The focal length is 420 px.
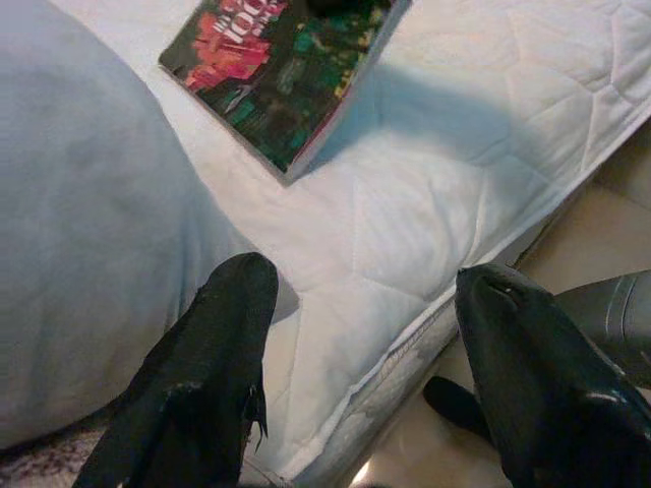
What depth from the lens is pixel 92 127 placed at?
13.4cm

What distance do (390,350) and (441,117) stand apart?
0.192 metres

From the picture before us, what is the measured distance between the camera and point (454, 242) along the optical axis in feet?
1.022

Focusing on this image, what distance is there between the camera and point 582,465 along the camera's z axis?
0.061m

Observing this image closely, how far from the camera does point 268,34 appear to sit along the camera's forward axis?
1.032 ft

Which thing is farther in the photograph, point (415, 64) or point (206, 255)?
point (415, 64)

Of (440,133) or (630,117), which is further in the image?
(630,117)

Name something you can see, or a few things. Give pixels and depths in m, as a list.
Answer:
- mattress [427, 233]: 0.302 m

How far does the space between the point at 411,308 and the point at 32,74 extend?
24.2cm

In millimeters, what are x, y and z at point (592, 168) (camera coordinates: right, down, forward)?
(255, -75, 403)

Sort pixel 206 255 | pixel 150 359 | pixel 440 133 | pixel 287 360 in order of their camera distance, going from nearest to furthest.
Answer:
pixel 150 359, pixel 206 255, pixel 287 360, pixel 440 133

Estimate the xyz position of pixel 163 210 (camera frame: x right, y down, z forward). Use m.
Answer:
(-0.058, -0.012, 0.145)

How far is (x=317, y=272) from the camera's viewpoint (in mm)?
268

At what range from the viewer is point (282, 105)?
11.88 inches

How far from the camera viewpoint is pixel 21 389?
0.105m

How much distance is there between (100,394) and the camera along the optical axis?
0.130m

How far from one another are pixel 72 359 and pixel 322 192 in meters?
0.200

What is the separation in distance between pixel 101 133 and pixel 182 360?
0.104 metres
